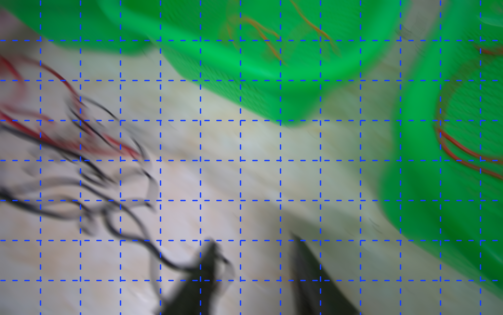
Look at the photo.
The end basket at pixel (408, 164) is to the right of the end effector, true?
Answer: yes
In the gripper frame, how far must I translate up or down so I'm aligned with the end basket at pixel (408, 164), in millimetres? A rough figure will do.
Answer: up: 51 mm
